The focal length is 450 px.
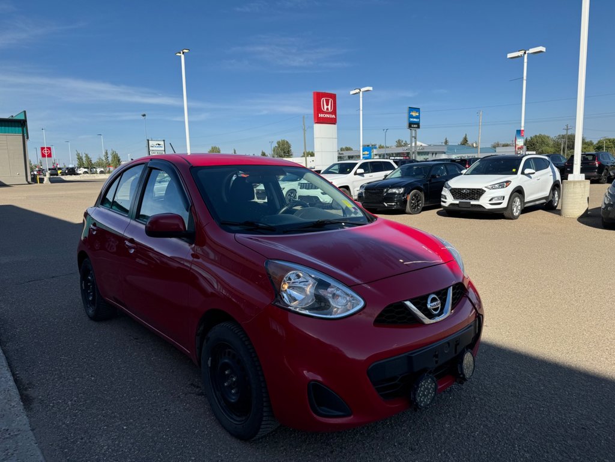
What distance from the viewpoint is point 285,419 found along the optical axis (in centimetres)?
238

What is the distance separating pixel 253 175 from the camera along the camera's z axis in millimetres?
3600

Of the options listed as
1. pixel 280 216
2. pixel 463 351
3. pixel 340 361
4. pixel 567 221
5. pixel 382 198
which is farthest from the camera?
pixel 382 198

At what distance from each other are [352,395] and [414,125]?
3183 cm

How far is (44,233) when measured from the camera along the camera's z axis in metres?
11.0

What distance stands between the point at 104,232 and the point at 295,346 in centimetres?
271

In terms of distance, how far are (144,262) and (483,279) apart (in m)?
4.54

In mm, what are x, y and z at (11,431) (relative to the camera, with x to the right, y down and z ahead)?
(-1817, 1227, 2791)

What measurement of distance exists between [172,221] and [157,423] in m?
1.29

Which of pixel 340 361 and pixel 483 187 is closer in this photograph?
pixel 340 361

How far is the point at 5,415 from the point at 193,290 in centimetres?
149

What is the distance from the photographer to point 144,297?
11.5ft

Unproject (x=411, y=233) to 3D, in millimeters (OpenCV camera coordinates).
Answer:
(766, 20, 3359)

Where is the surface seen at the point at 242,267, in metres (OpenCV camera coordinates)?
(-0.37, 0.21, 2.57)

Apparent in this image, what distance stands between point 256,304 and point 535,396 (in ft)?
6.97

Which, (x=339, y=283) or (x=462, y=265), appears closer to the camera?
(x=339, y=283)

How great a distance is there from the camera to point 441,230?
10.5 m

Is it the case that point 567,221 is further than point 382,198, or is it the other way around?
point 382,198

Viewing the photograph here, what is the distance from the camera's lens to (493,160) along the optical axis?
13.0 metres

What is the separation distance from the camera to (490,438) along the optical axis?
267cm

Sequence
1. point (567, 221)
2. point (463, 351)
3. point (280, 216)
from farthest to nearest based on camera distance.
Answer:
1. point (567, 221)
2. point (280, 216)
3. point (463, 351)

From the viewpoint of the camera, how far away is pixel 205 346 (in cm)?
280

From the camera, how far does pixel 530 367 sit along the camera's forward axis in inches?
140
